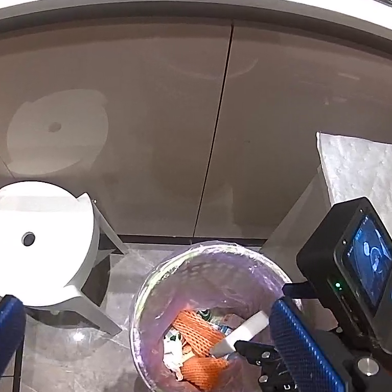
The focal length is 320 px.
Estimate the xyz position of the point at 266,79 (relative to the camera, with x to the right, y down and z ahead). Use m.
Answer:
(0.108, -0.173, 0.440)

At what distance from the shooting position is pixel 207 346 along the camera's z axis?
23.00 inches

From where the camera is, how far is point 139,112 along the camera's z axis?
0.498 metres

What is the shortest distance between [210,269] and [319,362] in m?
0.438

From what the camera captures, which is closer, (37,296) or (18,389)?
(37,296)

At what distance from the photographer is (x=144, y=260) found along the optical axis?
40.75 inches

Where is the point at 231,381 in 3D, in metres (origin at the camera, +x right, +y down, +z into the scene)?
(0.069, 0.302, 0.455)

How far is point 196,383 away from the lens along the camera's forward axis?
54.8 cm

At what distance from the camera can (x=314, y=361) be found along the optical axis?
80 mm

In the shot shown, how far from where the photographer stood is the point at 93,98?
1.513 ft

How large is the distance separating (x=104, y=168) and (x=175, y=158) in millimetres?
153

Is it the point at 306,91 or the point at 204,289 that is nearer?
the point at 306,91

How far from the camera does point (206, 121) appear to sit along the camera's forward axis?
1.711 feet

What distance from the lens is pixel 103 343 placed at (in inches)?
34.98

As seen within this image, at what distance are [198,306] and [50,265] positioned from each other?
0.991 ft

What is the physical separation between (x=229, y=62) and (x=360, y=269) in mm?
336

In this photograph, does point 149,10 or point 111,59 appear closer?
point 149,10
